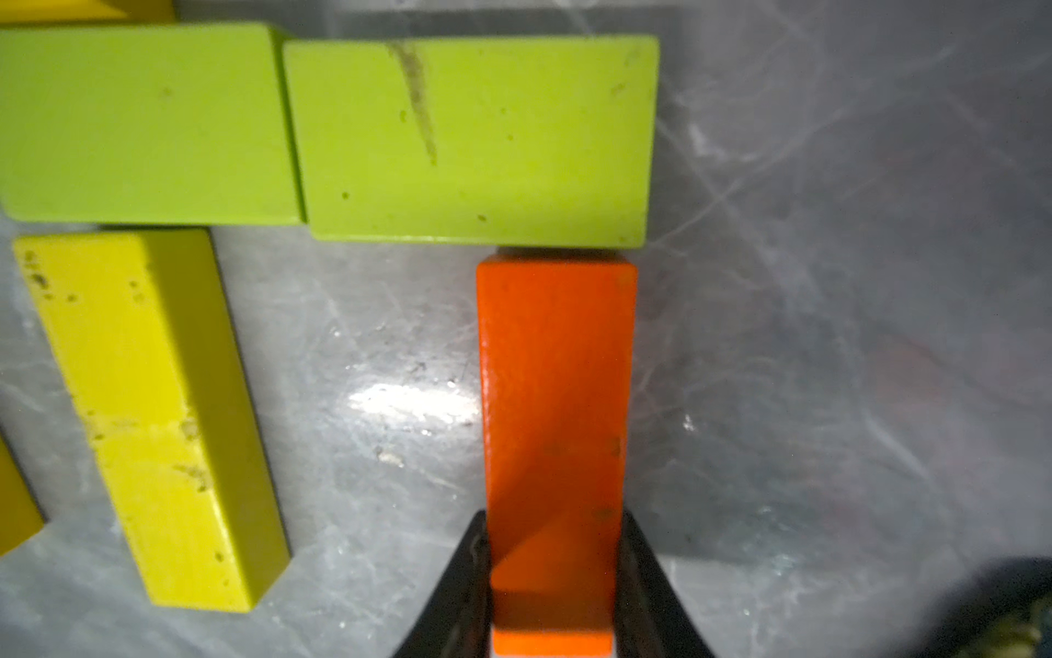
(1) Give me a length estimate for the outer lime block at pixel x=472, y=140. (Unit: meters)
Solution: 0.060 meters
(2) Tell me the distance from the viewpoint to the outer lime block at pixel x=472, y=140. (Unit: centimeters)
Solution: 6.1 centimeters
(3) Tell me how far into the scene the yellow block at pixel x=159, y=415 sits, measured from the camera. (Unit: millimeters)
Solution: 81 millimeters
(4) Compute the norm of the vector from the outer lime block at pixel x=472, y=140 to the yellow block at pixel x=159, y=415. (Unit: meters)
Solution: 0.088 meters
